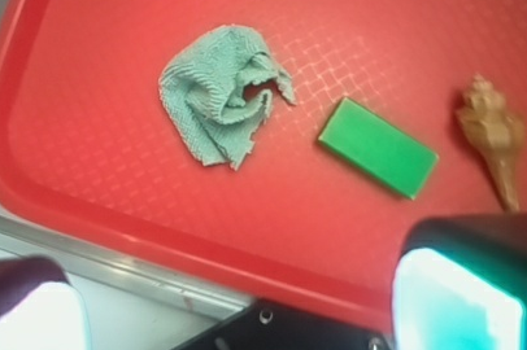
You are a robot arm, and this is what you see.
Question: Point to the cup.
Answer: can't see any cup

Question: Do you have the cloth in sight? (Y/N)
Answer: Y

